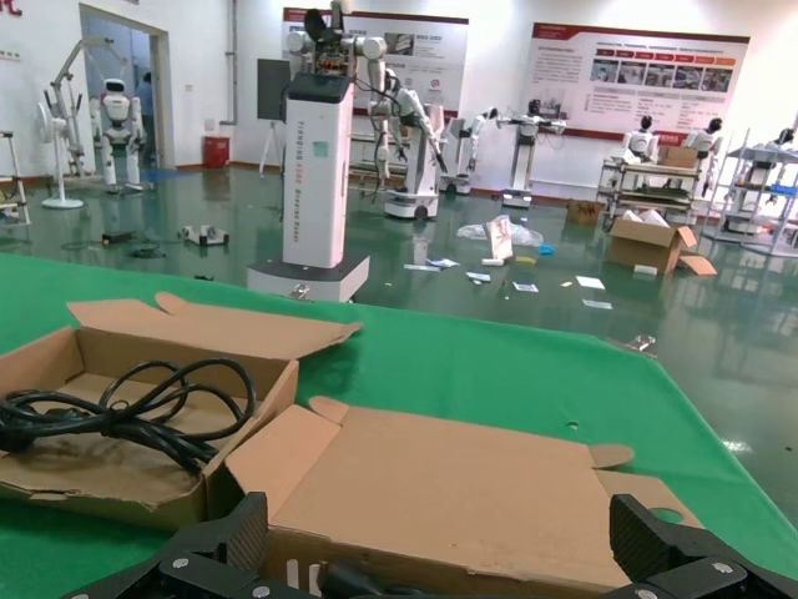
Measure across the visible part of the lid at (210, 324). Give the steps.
Physical size ≈ 29.8 cm
Opposite edges: (73, 303), (331, 344)
Apparent size = sqrt((331 - 73)^2 + (344 - 303)^2) = 261 px
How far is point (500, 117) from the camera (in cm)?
649.0
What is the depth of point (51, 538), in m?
0.325
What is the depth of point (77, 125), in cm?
505.9
